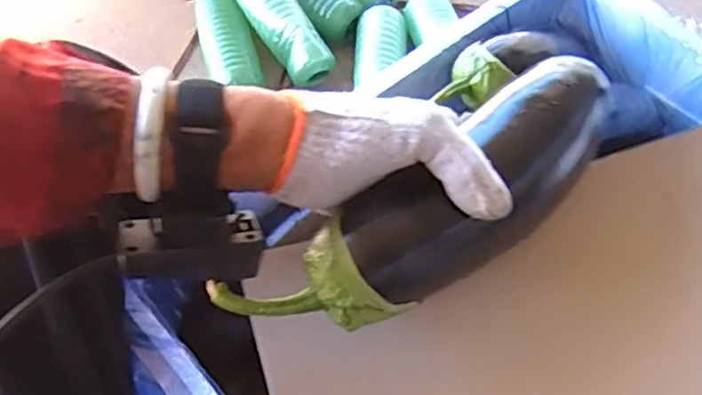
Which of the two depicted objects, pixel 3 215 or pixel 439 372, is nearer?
pixel 3 215

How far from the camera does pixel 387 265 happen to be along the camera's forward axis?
1.160 ft

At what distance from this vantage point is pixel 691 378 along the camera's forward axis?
40.2 centimetres

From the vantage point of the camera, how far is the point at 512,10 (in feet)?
2.01

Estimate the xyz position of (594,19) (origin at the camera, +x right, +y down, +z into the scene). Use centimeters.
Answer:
(23.3, -17.1, 64.2)

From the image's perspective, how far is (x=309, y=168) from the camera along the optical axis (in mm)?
334

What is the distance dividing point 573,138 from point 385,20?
0.64 metres

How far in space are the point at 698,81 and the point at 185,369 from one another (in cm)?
48.5

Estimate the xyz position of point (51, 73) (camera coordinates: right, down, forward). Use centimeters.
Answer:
(-13.8, -5.7, 30.9)

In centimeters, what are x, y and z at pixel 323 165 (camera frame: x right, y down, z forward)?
(-1.3, -1.6, 33.1)

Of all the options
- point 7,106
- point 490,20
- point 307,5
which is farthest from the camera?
point 307,5

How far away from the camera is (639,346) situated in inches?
16.13

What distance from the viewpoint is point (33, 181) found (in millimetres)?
313

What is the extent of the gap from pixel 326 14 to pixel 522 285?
2.184ft

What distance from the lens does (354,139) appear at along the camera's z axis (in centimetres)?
32.7

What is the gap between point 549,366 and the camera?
40.4 cm

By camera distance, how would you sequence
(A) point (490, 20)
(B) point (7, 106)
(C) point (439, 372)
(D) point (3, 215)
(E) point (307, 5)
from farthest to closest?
(E) point (307, 5), (A) point (490, 20), (C) point (439, 372), (D) point (3, 215), (B) point (7, 106)

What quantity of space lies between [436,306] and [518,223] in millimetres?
70

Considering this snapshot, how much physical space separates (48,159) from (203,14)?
754 mm

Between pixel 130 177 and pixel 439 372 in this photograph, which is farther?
pixel 439 372

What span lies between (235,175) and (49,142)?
86mm

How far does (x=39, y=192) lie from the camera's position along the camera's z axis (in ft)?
1.04

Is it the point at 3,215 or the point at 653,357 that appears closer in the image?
the point at 3,215
